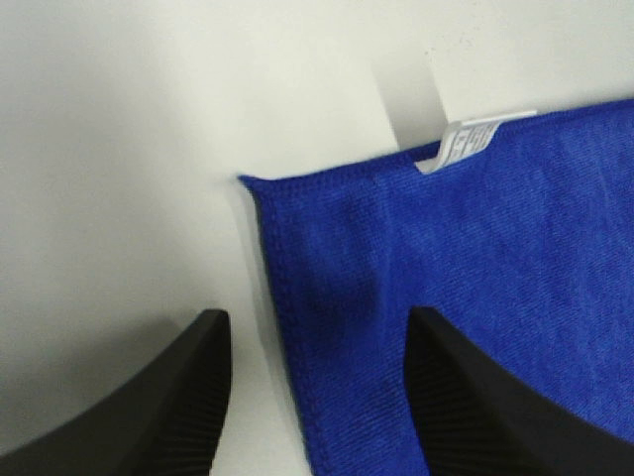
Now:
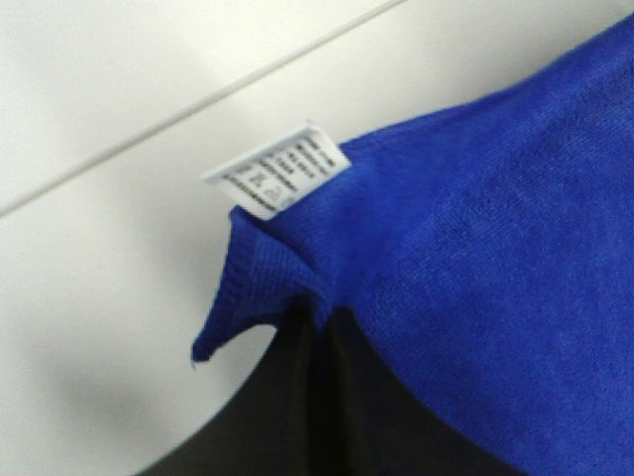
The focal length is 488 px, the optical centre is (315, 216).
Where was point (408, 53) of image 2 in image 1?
out of view
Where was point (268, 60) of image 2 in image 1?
out of view
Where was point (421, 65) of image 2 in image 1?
out of view
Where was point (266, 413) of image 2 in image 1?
on the gripper
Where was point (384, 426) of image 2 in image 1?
on the gripper
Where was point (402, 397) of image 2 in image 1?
on the gripper
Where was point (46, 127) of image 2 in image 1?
out of view
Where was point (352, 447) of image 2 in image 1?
on the gripper
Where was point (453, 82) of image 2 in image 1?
out of view
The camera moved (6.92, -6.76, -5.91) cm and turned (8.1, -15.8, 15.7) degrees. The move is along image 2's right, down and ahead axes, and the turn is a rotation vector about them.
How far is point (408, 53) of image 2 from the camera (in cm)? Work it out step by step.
Match in image 1: out of view, so can't triangulate
Depth by eye ≈ 26.3 cm
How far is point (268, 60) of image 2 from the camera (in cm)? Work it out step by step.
Match in image 1: out of view, so can't triangulate
Depth by eye ≈ 24.8 cm
